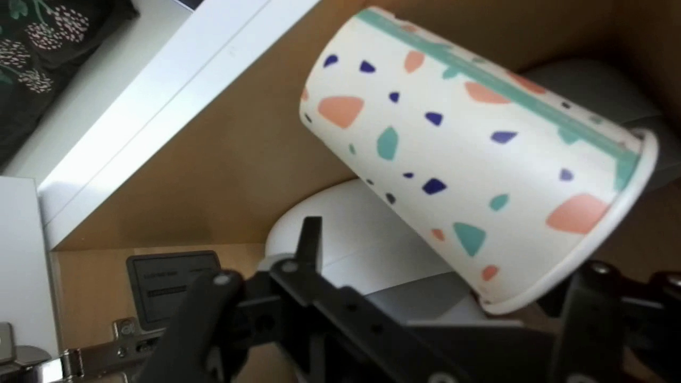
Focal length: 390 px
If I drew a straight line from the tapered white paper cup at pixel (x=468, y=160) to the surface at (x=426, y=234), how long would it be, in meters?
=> 0.04m
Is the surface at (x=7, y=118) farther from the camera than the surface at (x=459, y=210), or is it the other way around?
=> the surface at (x=7, y=118)
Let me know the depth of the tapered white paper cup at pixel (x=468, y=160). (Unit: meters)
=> 0.13m
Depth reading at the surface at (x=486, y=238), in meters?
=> 0.13m
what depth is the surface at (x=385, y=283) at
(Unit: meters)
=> 0.31m
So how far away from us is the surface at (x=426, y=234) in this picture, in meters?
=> 0.15m
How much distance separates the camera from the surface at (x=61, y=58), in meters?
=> 0.88m
